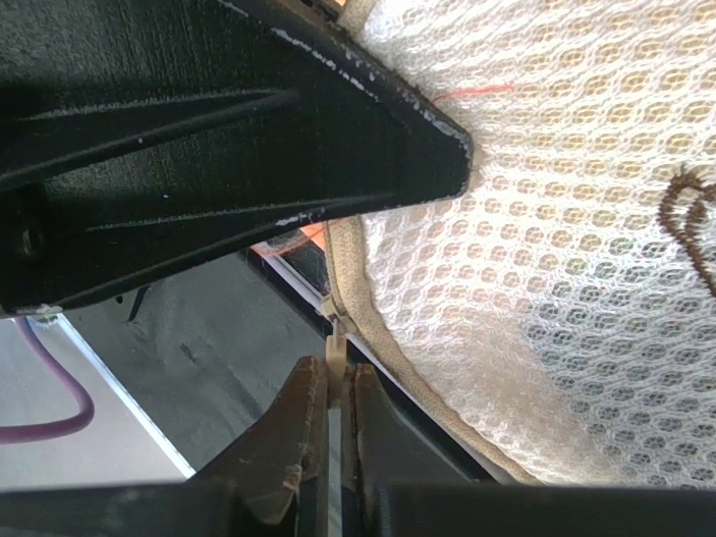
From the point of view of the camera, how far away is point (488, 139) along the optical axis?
4.38 inches

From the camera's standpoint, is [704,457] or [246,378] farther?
[246,378]

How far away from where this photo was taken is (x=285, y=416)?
0.350 ft

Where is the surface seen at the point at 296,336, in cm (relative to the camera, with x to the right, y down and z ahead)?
(-2.6, 2.9, 27.3)

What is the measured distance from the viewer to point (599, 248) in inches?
4.18

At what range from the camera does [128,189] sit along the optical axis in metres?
0.10

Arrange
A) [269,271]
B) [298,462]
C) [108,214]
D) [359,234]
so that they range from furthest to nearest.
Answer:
[269,271] → [359,234] → [108,214] → [298,462]

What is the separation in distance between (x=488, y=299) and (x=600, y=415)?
3.0 centimetres

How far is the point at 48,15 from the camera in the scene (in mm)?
86

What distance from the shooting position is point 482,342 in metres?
0.12

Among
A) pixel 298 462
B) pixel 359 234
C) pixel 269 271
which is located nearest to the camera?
pixel 298 462

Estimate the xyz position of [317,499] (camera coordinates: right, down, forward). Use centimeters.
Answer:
(-0.5, 2.8, 7.7)

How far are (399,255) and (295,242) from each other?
0.482 ft

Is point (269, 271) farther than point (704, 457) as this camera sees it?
Yes

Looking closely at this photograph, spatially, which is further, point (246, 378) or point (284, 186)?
point (246, 378)

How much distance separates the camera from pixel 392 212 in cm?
12.6

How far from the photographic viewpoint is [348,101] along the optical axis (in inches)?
3.97

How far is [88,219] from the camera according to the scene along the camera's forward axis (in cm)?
10.8

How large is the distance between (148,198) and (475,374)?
7.0 centimetres

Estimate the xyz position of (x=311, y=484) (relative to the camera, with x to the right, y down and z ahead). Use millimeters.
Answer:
(-6, 27, 80)

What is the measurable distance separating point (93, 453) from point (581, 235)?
35.6 cm

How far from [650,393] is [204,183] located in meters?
0.08
